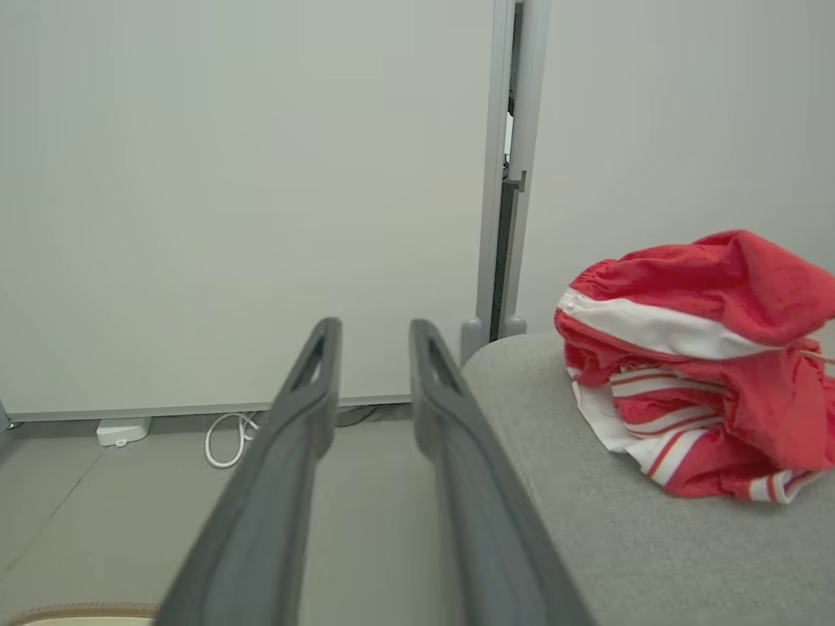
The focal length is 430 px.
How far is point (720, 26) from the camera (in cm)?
58.2
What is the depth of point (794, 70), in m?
0.605
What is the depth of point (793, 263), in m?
0.225
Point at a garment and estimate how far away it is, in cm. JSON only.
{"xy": [709, 396], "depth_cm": 27.9}
